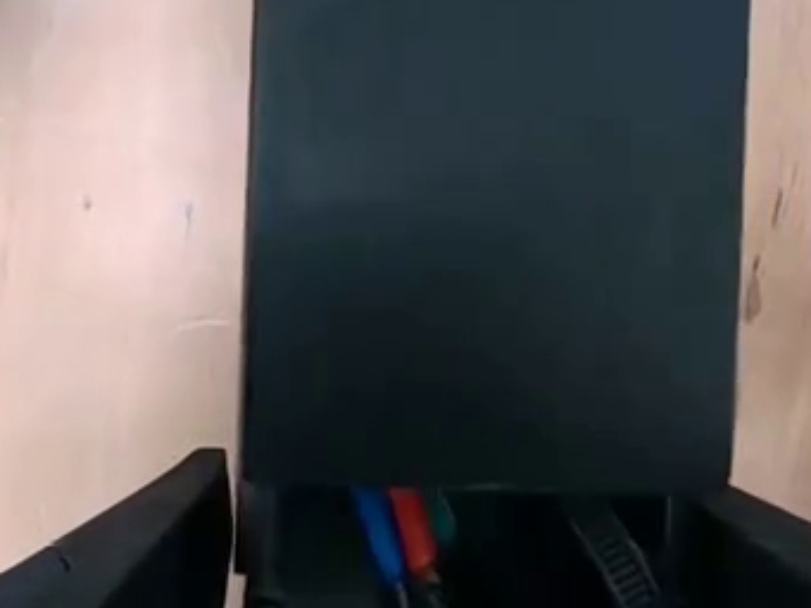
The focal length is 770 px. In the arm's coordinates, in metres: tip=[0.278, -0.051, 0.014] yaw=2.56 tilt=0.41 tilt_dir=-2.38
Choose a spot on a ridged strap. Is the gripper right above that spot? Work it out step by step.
Ridged strap: at (617, 566)
Where the gripper would land: (443, 495)
Gap right in the image ≈ 0.015 m
Gap up in the image ≈ -0.005 m
Image right, in the arm's axes = (cos(yaw), sin(yaw)) = (cos(2.56), sin(2.56)) = (-0.836, 0.549)
Image up, in the arm's axes = (-sin(yaw), cos(yaw)) = (-0.549, -0.836)
Move = gap right × image right + gap up × image up = 0.015 × (-0.836, 0.549) + (-0.005) × (-0.549, -0.836) = (-0.010, 0.012) m
Target = tip + move = (0.278, -0.051) + (-0.010, 0.012) = (0.268, -0.039) m
Distance to move = √((-0.010)² + 0.012²) = 0.016 m
Lined up (within 0.02 m)? 0.016 < 0.02, so yes
